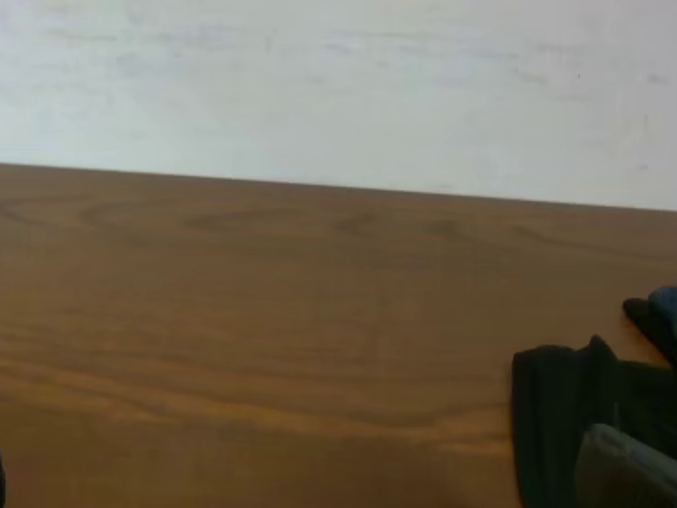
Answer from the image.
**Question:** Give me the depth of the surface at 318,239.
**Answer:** About 51 cm

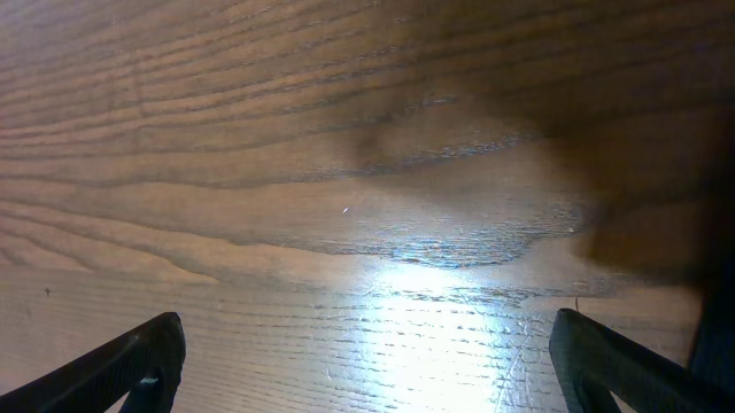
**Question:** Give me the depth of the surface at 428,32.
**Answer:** About 12 cm

